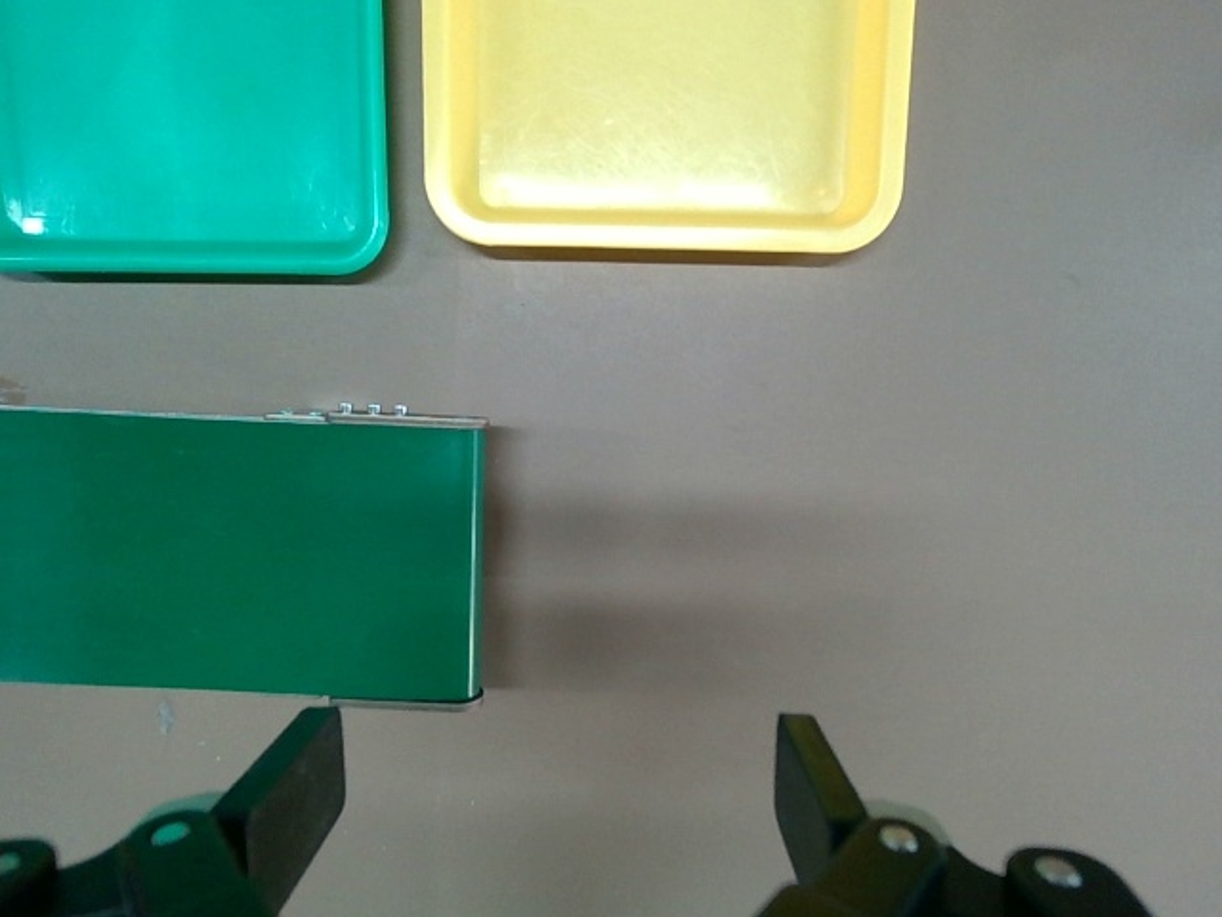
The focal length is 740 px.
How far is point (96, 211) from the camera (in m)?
0.433
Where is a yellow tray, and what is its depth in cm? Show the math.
Position in the image: (722, 125)
Endpoints: (426, 126), (905, 126)
Apparent size = 905 - 426 = 479 px
Actual size ≈ 26.4 cm
Distance = focal length * actual size / apparent size = 740 * 26.4 / 479 = 40.8 cm
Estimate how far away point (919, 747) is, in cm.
47.8
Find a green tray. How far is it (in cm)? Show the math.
Position in the image: (287, 553)
Endpoints: (238, 689), (242, 419)
Apparent size = sqrt((242 - 238)^2 + (689 - 419)^2) = 270 px
Actual size ≈ 14.7 cm
Distance = focal length * actual size / apparent size = 740 * 14.7 / 270 = 40.3 cm
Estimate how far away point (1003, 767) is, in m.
0.480
